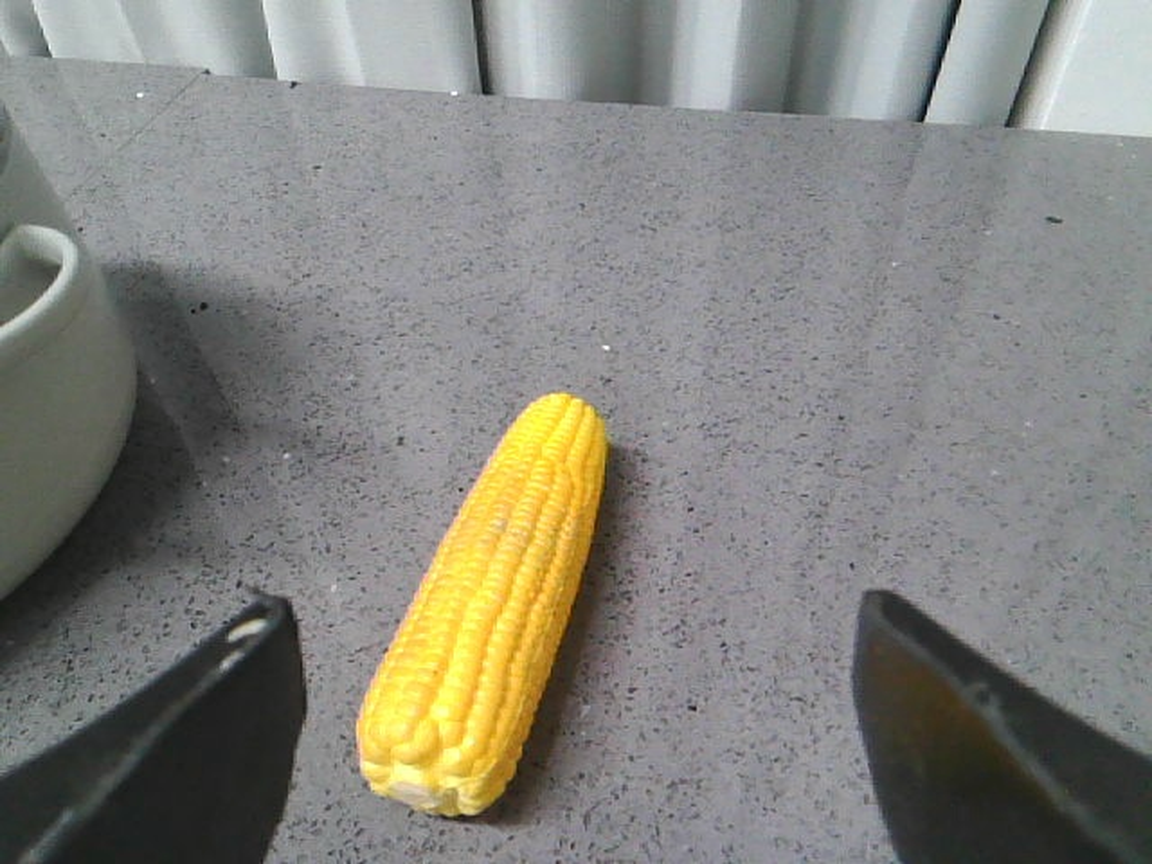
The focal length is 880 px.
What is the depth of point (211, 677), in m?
0.082
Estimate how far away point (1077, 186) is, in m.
0.516
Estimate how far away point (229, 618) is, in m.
0.320
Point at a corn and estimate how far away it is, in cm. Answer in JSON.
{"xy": [461, 675], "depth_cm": 24.7}
